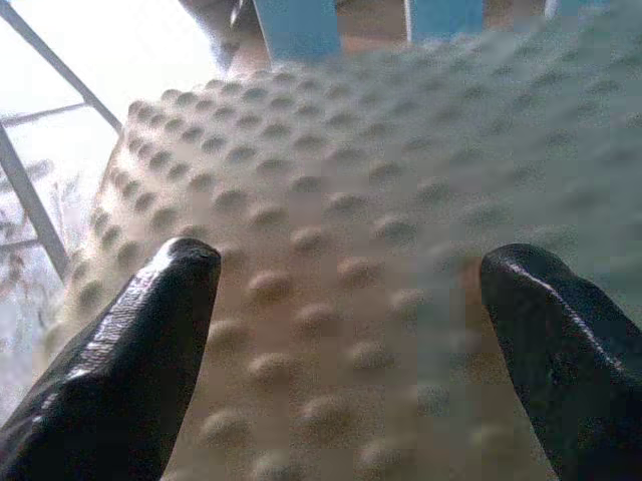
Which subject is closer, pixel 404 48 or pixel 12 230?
pixel 404 48

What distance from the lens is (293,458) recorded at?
8.9cm

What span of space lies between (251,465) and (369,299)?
4.9cm

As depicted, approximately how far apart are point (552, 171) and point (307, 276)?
0.080 m

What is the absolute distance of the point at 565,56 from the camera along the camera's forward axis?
160mm

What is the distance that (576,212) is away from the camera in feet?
0.373

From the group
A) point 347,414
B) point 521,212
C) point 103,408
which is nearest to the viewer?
point 103,408

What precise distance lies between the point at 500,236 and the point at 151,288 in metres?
0.087

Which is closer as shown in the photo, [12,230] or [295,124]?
[295,124]

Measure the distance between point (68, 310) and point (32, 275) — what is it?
0.783 metres

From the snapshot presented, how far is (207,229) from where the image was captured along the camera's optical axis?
0.437 ft

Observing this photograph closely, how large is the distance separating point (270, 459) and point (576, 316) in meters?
0.068

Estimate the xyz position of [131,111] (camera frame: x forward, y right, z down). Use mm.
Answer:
(205, -97, -66)

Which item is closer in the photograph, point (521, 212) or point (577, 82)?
point (521, 212)

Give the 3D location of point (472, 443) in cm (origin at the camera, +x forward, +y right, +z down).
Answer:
(8.5, 3.1, 4.2)

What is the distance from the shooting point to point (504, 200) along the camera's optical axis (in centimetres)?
11.9

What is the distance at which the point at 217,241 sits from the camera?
0.129 metres

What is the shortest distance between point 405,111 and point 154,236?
0.333 feet

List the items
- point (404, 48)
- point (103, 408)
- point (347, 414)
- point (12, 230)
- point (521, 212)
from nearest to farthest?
point (103, 408) < point (347, 414) < point (521, 212) < point (404, 48) < point (12, 230)

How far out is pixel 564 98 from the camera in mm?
144

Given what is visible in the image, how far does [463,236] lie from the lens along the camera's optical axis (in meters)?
0.112

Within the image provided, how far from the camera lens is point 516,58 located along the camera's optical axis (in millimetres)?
164

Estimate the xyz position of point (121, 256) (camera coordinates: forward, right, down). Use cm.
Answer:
(13.6, -6.8, 0.5)
